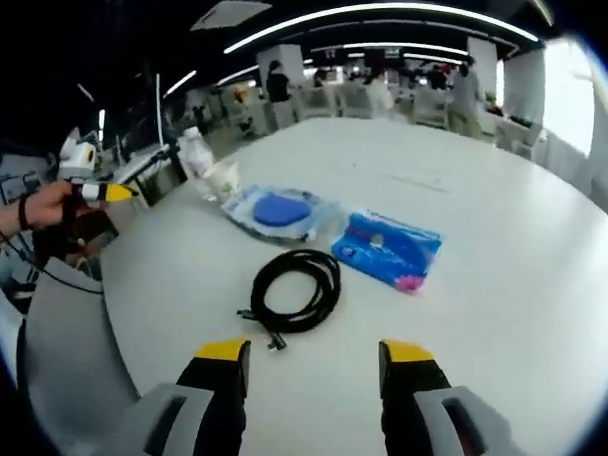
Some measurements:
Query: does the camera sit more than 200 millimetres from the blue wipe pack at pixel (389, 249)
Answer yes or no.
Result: Yes
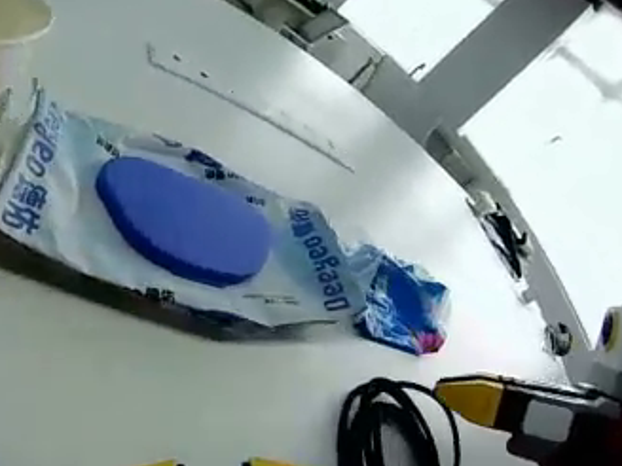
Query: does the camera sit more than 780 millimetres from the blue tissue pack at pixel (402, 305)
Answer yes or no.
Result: No
